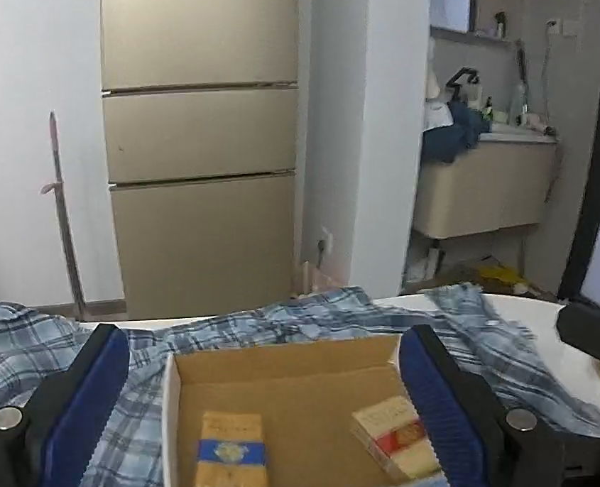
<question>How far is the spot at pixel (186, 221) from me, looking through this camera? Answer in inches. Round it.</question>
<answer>46 inches</answer>
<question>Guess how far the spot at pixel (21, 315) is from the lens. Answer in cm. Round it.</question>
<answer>42 centimeters</answer>
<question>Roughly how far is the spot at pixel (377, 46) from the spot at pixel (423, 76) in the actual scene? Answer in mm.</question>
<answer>202 millimeters</answer>
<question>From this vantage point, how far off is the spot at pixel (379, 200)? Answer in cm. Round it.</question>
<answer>147 centimeters</answer>
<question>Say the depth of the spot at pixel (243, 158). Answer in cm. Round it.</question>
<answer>117 centimeters</answer>
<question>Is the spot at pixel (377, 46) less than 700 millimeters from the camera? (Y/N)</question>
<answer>N</answer>
